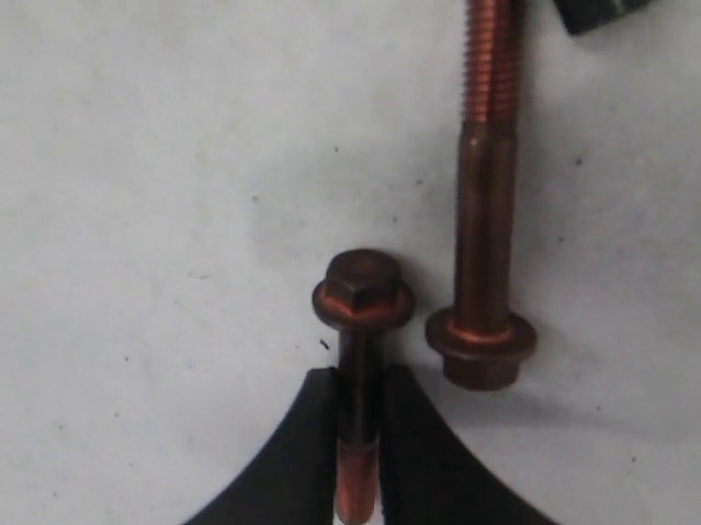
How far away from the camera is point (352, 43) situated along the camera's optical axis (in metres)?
0.096

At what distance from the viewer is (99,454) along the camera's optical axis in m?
0.163

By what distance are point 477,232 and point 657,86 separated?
0.123 ft

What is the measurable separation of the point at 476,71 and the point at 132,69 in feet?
0.232

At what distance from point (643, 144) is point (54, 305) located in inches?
5.53

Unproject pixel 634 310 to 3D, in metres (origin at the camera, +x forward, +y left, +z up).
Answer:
(0.103, -0.054, -0.009)

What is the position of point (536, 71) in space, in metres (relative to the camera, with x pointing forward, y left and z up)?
(0.087, -0.030, 0.031)

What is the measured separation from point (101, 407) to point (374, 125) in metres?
0.113

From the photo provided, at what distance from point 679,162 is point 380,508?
9.8cm

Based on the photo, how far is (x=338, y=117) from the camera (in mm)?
103

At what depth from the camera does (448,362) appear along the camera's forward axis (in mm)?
96

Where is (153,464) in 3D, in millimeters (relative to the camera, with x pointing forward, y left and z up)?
(159, 56, -58)

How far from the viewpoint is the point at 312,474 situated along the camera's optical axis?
0.240 feet

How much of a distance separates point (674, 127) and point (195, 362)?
0.379ft

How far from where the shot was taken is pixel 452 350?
9.4 cm

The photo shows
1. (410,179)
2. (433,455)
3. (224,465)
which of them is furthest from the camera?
(224,465)

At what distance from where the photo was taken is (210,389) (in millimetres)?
141

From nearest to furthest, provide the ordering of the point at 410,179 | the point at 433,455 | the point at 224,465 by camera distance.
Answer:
the point at 433,455 < the point at 410,179 < the point at 224,465

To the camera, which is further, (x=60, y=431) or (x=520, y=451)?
(x=60, y=431)

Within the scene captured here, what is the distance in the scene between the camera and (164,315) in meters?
0.134

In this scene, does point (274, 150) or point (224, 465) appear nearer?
point (274, 150)

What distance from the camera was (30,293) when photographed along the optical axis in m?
0.144

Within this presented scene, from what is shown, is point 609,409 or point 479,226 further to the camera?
point 609,409
